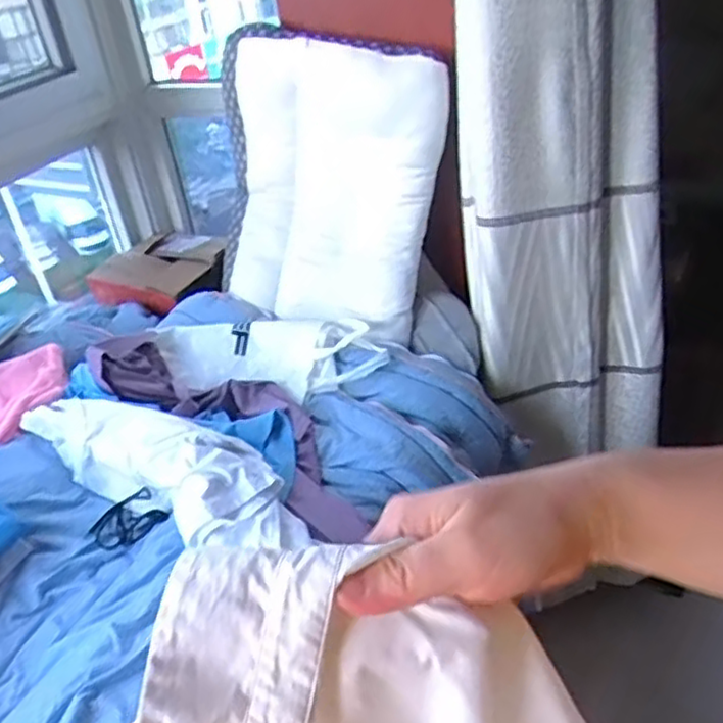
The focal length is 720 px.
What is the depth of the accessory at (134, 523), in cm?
104.8
